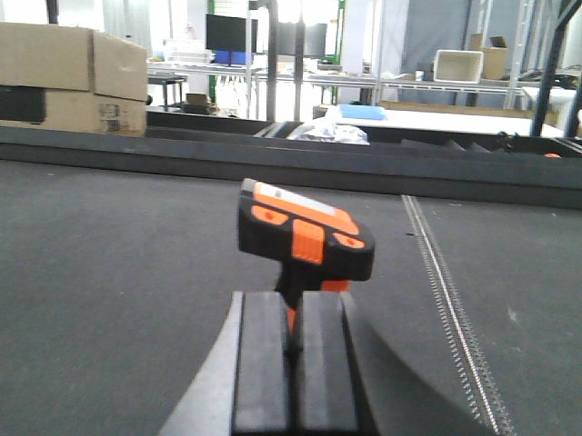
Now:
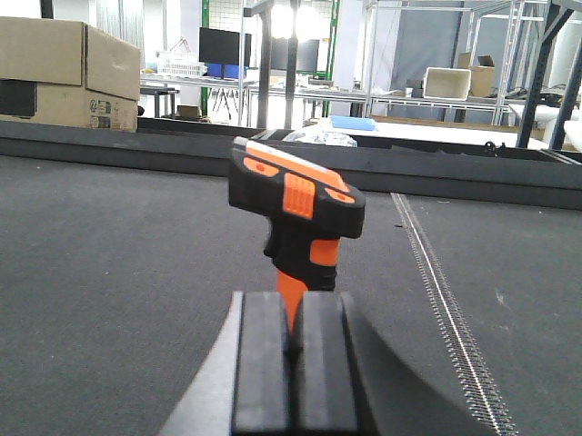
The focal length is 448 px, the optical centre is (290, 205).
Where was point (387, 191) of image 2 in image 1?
[398, 193]
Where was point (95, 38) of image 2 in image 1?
[101, 43]
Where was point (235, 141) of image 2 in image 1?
[244, 186]
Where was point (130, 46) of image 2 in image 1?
[137, 47]
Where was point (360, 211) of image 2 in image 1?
[370, 255]
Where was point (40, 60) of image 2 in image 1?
[49, 66]
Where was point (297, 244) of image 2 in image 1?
[310, 285]
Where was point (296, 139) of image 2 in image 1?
[306, 132]
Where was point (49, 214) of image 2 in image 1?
[64, 228]
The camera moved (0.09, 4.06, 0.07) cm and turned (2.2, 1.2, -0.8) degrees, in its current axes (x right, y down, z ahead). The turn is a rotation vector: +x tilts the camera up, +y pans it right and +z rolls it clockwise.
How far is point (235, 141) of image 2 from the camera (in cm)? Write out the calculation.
In image 1: (244, 186)
Lens distortion: small
With the camera's turn undone = (244, 186) rotated by (-2.2, -1.2, 0.8) degrees = (235, 202)
Parallax in y = 202 - 141 = 61 px
Pixels from centre = 202 - 205 = -3 px
Depth = (focal length * move down - pixels from centre * move ahead) / parallax = (448 * 4.06 - (-3) * 0.07) / 61 = (1818.88 - (-0.21)) / 61 = 1819.09 / 61 = 29.8 cm
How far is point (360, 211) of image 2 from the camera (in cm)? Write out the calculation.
In image 1: (370, 255)
Lens distortion: small
With the camera's turn undone = (370, 255) rotated by (-2.2, -1.2, 0.8) degrees = (360, 273)
Parallax in y = 273 - 211 = 62 px
Pixels from centre = 273 - 205 = 68 px
Depth = (focal length * move down - pixels from centre * move ahead) / parallax = (448 * 4.06 - 68 * 0.07) / 62 = (1818.88 - 4.76) / 62 = 1814.12 / 62 = 29.3 cm
